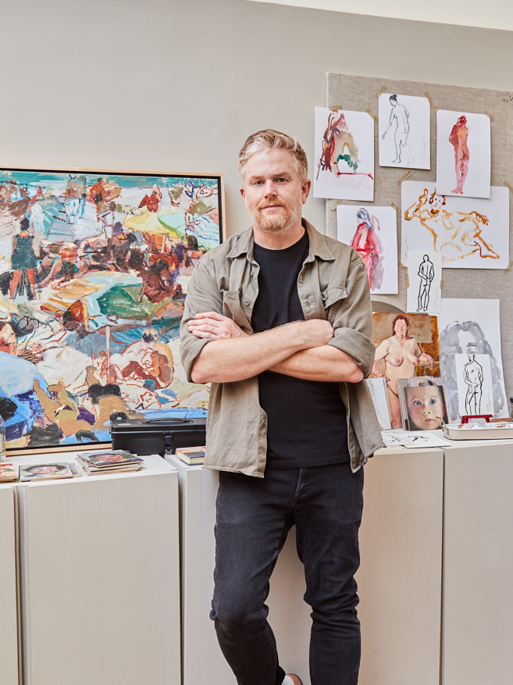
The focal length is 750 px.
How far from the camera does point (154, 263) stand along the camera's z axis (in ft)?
8.17

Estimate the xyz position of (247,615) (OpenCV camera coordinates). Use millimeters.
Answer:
(-21, 664, 1823)

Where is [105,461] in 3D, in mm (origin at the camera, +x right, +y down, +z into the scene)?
(-416, 328, 2099)

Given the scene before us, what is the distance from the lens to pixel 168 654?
79.4 inches

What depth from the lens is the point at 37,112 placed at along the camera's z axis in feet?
7.82

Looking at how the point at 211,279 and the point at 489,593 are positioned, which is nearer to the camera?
the point at 211,279

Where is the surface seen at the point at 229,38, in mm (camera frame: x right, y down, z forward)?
(-91, -1044, 2576)

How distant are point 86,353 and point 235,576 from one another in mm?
933

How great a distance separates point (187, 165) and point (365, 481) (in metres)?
1.21

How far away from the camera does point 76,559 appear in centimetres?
195

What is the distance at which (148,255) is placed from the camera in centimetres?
248

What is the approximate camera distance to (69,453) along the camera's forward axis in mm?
2387

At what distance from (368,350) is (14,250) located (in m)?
1.18

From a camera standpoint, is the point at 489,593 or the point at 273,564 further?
the point at 489,593

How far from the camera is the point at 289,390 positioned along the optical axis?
1.89 meters

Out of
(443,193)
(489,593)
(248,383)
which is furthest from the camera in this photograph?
(443,193)

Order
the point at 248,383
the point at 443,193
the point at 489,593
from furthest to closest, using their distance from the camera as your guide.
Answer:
the point at 443,193, the point at 489,593, the point at 248,383

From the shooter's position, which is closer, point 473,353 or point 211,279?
point 211,279

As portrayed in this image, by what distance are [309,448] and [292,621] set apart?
0.58 metres

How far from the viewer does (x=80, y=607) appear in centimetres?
195

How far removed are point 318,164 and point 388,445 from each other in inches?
41.5

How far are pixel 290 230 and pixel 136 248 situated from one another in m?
0.73

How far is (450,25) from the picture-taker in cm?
285
